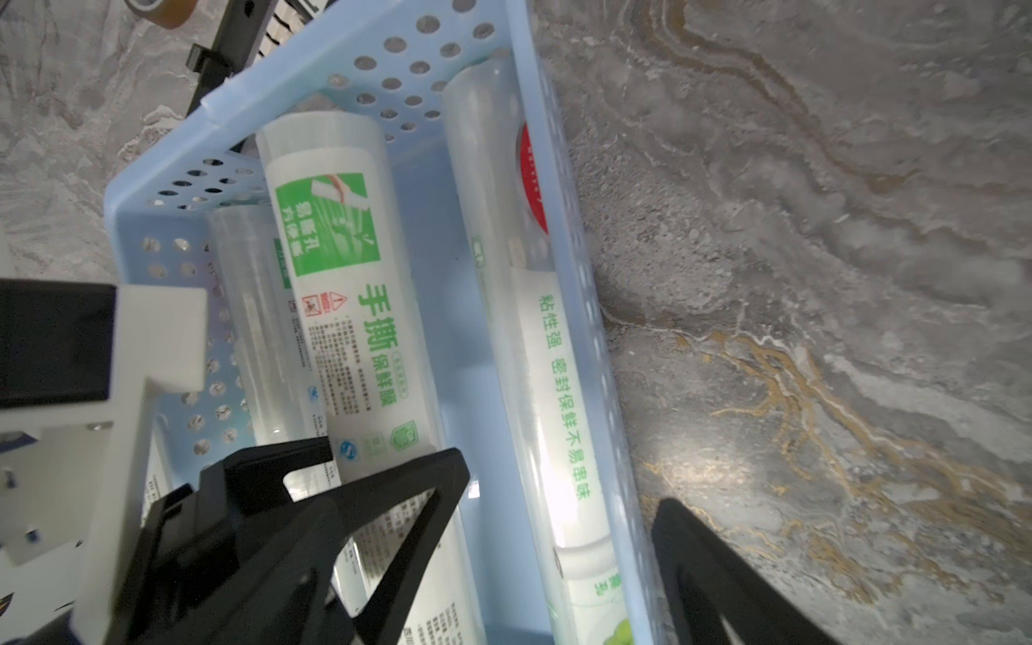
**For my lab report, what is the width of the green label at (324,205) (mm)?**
Roughly 32mm.

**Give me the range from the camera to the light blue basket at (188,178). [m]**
It's 0.185m away.

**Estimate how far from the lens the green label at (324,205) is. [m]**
It's 0.130m away.

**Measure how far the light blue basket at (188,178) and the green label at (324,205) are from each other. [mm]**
The distance is about 115mm.

